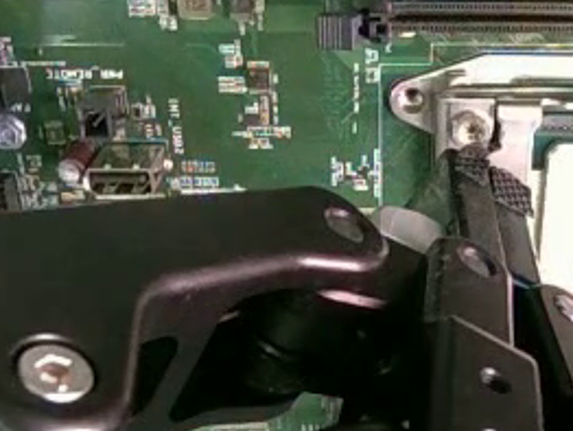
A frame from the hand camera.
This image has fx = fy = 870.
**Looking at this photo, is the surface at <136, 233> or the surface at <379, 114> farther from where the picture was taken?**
surface at <379, 114>

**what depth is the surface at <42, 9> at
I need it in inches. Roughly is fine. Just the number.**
7

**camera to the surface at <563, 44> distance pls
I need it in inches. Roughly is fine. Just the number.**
7

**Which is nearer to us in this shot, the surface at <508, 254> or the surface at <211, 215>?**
surface at <211, 215>

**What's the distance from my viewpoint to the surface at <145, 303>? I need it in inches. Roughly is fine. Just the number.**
3

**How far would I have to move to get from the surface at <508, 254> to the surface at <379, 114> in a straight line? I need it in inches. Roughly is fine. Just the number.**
2

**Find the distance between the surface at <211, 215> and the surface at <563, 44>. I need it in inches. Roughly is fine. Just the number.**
4

